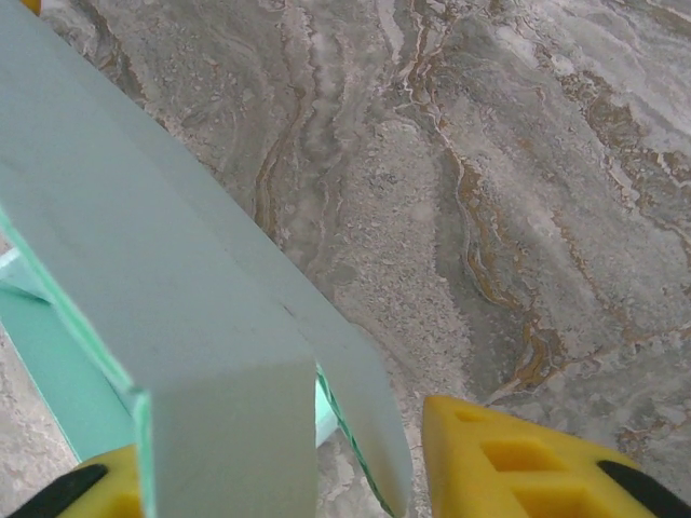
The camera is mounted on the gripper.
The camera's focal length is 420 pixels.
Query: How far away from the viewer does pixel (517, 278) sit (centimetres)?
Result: 21.4 cm
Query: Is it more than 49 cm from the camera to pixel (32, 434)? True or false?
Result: false
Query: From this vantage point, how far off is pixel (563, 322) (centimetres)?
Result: 20.4 cm
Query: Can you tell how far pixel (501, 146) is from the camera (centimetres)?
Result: 24.2 cm
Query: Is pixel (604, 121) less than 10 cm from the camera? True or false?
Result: false
